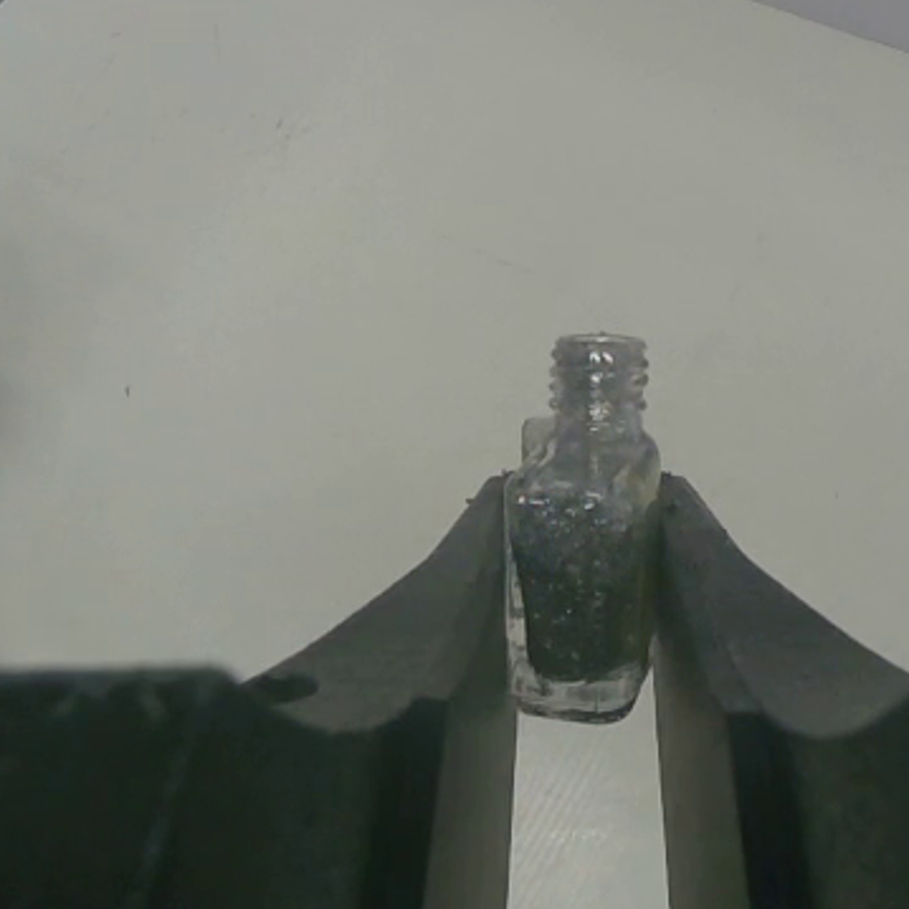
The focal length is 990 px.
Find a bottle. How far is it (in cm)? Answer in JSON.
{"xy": [581, 495], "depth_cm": 11.7}
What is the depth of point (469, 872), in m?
0.073
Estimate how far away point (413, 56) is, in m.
0.680
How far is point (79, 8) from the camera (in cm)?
72.0
